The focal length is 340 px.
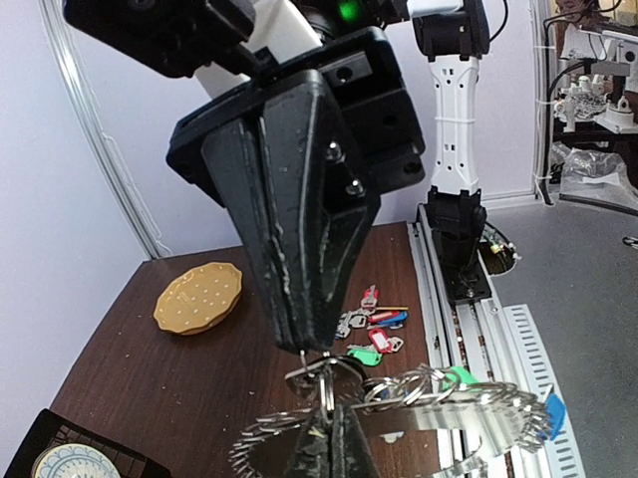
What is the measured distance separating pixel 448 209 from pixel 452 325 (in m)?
0.166

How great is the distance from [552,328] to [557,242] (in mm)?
212

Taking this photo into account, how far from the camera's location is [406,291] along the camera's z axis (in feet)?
1.755

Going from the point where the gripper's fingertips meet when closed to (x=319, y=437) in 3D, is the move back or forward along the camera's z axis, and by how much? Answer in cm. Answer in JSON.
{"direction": "back", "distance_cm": 2.0}

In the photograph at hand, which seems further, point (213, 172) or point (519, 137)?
point (519, 137)

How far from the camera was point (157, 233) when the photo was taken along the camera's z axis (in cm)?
86.2

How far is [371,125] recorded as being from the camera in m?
0.123

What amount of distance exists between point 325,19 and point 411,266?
47.4 centimetres

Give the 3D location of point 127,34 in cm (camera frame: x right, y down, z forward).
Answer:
(-5.4, -5.7, 6.6)

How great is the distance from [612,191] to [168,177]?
3.513ft

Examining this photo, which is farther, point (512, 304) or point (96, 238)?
point (96, 238)

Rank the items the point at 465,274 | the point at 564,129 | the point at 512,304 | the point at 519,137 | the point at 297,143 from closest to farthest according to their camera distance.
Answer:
the point at 297,143
the point at 512,304
the point at 465,274
the point at 519,137
the point at 564,129

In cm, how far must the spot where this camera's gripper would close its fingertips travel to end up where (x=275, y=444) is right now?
2.5

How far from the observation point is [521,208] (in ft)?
2.076

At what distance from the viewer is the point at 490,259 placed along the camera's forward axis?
0.537 m

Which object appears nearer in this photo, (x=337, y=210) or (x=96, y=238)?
(x=337, y=210)

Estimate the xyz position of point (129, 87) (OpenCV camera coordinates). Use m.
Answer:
(-0.462, -0.374, 0.620)

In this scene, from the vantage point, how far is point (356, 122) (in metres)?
0.122

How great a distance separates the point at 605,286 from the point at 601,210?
0.247 metres

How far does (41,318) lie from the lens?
498 millimetres

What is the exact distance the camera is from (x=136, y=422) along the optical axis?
41.5 cm

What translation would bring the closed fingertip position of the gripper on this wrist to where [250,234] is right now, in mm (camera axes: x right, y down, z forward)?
(-24, -56, 4)

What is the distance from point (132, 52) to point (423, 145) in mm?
113

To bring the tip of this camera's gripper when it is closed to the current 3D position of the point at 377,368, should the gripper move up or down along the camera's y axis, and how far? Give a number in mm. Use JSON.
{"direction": "down", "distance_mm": 109}

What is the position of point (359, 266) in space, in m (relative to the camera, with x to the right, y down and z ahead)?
(0.056, 0.032, 0.615)

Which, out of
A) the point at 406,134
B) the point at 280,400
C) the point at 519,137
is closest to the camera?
the point at 406,134

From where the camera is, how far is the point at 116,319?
0.647m
